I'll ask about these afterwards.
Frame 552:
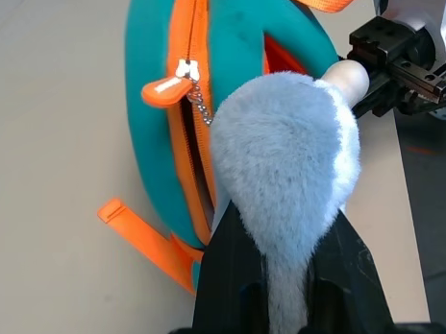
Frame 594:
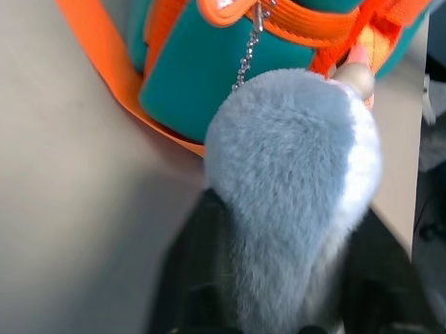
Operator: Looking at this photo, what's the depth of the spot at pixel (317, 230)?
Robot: 9.0 cm
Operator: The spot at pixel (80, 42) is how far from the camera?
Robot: 21.8 cm
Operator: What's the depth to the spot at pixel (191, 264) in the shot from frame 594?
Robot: 8.3 cm
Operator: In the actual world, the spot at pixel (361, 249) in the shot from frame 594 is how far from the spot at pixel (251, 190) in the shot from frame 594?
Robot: 3.1 cm
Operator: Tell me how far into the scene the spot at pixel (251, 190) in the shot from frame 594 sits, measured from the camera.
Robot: 9.7 cm
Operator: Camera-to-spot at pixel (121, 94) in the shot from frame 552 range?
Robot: 52.0 cm
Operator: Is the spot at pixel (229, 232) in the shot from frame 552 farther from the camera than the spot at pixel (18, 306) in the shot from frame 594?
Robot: no
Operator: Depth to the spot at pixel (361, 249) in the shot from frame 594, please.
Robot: 8.5 cm
